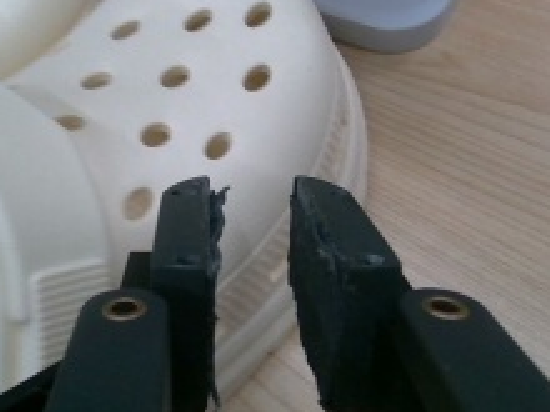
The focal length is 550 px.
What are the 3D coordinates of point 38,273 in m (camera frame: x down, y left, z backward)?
(0.013, 0.044, -0.097)

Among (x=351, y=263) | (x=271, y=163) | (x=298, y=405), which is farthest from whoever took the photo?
(x=298, y=405)

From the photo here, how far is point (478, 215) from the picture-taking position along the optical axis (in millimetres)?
187

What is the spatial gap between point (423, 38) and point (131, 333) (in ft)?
0.62

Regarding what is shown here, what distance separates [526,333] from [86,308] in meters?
0.14

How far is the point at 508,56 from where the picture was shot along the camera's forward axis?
8.56 inches

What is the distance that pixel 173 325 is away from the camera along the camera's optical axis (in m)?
0.07

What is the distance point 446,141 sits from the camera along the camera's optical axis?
0.664ft

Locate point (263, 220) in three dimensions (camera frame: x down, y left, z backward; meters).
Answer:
(0.004, 0.003, -0.135)

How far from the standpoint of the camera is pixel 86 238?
0.10 meters

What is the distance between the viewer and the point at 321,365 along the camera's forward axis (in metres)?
0.08

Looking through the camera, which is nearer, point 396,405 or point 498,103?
point 396,405

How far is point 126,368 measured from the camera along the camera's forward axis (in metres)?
0.06

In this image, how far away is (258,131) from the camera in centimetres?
13.9

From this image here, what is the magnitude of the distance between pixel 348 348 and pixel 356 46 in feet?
0.56

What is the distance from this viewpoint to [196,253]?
7.6cm

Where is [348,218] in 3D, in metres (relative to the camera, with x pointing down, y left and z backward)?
(0.002, -0.012, -0.090)

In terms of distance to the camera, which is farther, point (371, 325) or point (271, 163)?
point (271, 163)

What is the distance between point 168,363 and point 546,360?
0.14 meters

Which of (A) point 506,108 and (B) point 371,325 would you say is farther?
(A) point 506,108

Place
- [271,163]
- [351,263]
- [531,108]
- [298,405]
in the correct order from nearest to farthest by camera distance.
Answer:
[351,263] < [271,163] < [298,405] < [531,108]

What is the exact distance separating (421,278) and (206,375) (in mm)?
116
